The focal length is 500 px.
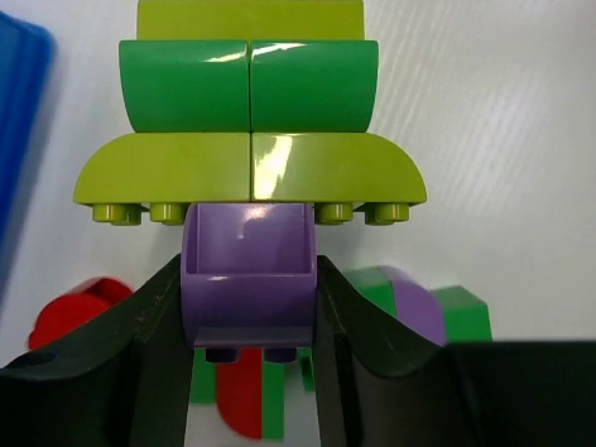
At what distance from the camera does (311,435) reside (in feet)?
0.80

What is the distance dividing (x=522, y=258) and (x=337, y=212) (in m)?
0.14

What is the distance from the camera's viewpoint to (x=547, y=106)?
0.754 feet

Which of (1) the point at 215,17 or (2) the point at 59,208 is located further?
(2) the point at 59,208

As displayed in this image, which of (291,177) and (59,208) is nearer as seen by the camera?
(291,177)

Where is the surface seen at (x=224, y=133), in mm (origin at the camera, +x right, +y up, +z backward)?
(-19, 24, -128)

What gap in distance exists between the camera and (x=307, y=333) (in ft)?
0.40

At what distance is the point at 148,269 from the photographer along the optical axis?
23.2 centimetres

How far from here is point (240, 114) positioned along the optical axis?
0.13 m

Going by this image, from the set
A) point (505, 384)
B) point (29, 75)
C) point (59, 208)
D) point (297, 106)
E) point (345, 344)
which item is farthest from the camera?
point (59, 208)

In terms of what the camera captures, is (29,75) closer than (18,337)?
Yes

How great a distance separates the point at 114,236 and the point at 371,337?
0.573ft

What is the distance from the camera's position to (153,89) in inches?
4.82

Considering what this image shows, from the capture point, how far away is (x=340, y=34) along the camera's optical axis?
13.3cm

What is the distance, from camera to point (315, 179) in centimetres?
12.9

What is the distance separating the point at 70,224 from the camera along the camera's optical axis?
0.23m

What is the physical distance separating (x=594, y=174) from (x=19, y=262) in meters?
0.27

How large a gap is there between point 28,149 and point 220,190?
0.472 ft

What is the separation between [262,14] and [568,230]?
183mm

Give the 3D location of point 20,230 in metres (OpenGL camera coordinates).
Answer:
(-0.131, -0.003, -0.227)

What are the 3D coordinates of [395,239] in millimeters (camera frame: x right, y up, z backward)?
(46, -7, -234)

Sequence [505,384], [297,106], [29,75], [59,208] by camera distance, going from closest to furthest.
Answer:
1. [505,384]
2. [297,106]
3. [29,75]
4. [59,208]

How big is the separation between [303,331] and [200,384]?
10.4 cm
